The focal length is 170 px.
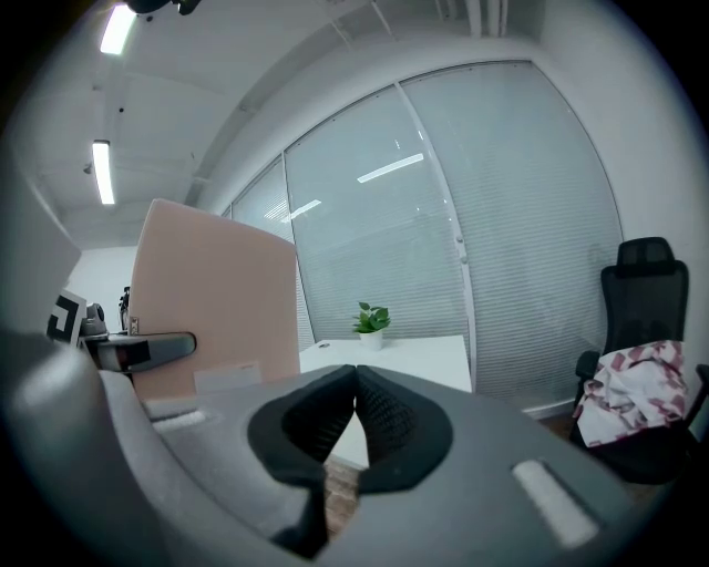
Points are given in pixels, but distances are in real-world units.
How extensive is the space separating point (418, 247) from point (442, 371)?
617mm

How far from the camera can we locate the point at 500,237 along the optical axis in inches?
25.90

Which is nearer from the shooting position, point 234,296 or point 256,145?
point 234,296

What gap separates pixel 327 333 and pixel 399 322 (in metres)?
0.557

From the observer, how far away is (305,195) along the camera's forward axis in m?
1.173

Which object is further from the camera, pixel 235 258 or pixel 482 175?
pixel 482 175

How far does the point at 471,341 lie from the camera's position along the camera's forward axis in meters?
0.753

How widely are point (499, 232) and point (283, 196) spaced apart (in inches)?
61.73

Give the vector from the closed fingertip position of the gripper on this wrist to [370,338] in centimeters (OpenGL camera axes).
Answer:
(6.9, -18.5, -58.2)

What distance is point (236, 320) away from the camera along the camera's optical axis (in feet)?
0.661

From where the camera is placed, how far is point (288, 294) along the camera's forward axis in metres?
0.291

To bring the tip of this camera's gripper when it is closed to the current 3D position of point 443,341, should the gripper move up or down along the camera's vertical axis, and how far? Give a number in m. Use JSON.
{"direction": "down", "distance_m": 0.196}

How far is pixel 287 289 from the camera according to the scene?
29.0cm

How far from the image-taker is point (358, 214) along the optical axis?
3.238 ft

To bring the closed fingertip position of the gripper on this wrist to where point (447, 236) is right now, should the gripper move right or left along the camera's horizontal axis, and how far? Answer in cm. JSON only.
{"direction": "right", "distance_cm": 47.1}

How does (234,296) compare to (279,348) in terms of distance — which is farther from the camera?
(279,348)

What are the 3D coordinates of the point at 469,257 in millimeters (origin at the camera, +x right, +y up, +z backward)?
(567, 126, -739)

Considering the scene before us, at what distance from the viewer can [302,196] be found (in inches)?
46.69

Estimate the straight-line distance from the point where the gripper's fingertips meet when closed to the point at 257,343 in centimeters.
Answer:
19.4

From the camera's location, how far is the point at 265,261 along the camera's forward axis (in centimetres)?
24.8

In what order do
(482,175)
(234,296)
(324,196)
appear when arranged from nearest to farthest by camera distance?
(234,296) < (482,175) < (324,196)

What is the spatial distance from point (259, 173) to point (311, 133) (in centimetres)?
73.2

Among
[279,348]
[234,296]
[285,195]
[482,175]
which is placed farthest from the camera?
[285,195]

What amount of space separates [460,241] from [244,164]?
2432 millimetres

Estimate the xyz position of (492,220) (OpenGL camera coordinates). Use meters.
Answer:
(0.677, 0.307, -0.665)

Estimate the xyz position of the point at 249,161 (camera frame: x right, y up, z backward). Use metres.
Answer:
(-1.256, 1.439, -1.515)

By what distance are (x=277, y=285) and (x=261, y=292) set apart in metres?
0.033
